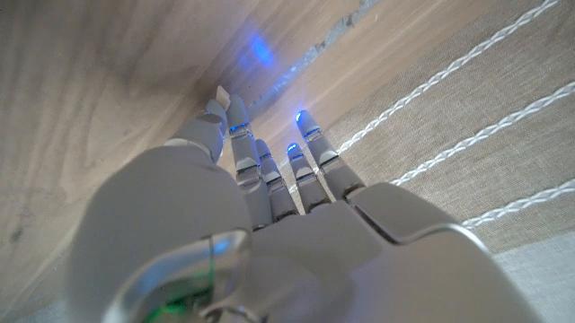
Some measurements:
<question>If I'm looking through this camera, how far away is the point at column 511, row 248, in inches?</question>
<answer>12.3 in.</answer>
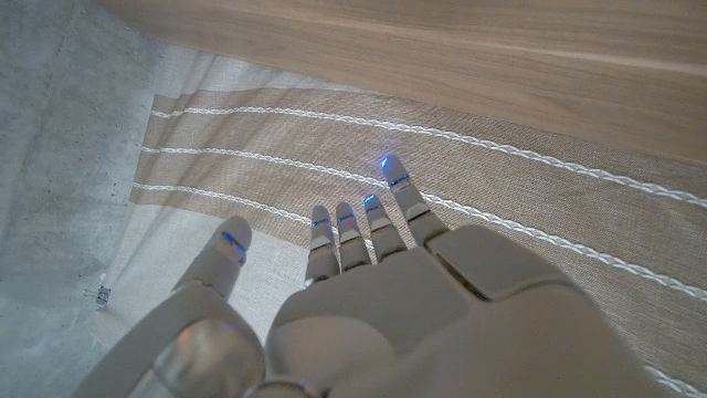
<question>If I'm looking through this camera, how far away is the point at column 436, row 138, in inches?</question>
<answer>17.1 in.</answer>
